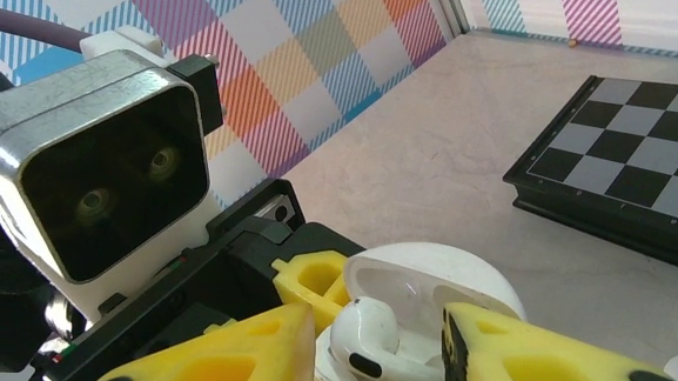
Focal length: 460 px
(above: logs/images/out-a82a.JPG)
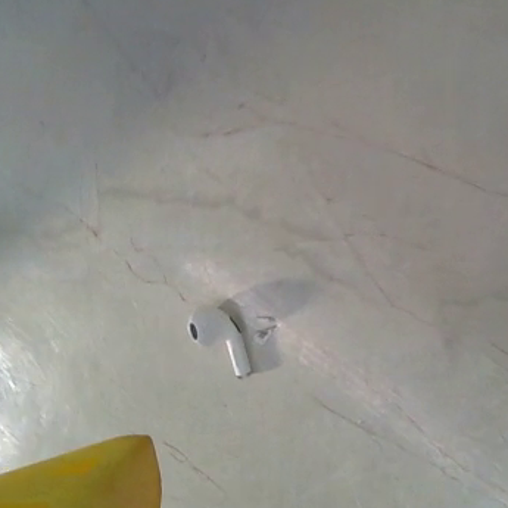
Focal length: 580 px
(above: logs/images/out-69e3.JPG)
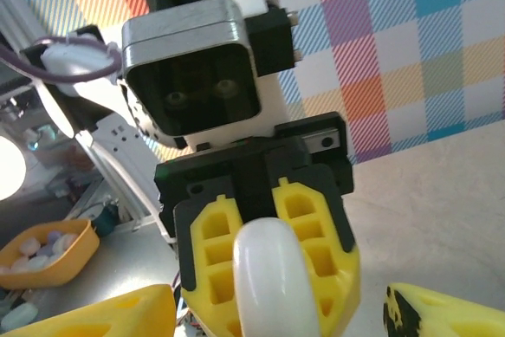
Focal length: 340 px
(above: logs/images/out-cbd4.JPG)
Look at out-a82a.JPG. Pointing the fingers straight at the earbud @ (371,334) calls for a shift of 1 millimetre to the left and 7 millimetres down.
